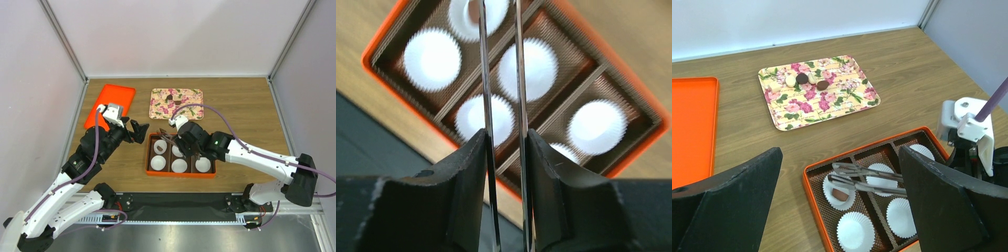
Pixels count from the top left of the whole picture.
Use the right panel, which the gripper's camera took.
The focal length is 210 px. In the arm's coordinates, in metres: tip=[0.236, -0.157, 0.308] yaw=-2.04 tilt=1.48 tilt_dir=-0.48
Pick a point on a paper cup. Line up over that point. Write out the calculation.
Paper cup: pixel (849, 203)
Where the gripper would land: (816, 219)
Error right in the image ≈ 0.062 m
Error up in the image ≈ 0.033 m
Image right, in the arm's axes = (cos(yaw), sin(yaw)) = (cos(-2.04), sin(-2.04)) = (-0.452, -0.892)
Image up, in the arm's axes = (-sin(yaw), cos(yaw)) = (0.892, -0.452)
Move = error right * image right + error up * image up = 0.062 * (-0.452, -0.892) + 0.033 * (0.892, -0.452) = (0.001, -0.070) m
Goal = tip + move = (0.236, -0.157) + (0.001, -0.070) = (0.237, -0.227) m
Distance to move = sqrt(0.001^2 + (-0.070)^2) = 0.070 m
Lined up already (within 0.02 m)? 0.070 >= 0.02, so no
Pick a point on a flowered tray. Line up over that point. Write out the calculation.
Flowered tray: pixel (845, 102)
Where the gripper would land: (816, 219)
Error right in the image ≈ 0.061 m
Error up in the image ≈ 0.304 m
Image right, in the arm's axes = (cos(yaw), sin(yaw)) = (cos(-2.04), sin(-2.04)) = (-0.452, -0.892)
Image up, in the arm's axes = (-sin(yaw), cos(yaw)) = (0.892, -0.452)
Move = error right * image right + error up * image up = 0.061 * (-0.452, -0.892) + 0.304 * (0.892, -0.452) = (0.244, -0.192) m
Goal = tip + move = (0.236, -0.157) + (0.244, -0.192) = (0.480, -0.349) m
Distance to move = sqrt(0.244^2 + (-0.192)^2) = 0.310 m
Lined up already (within 0.02 m)? 0.310 >= 0.02, so no
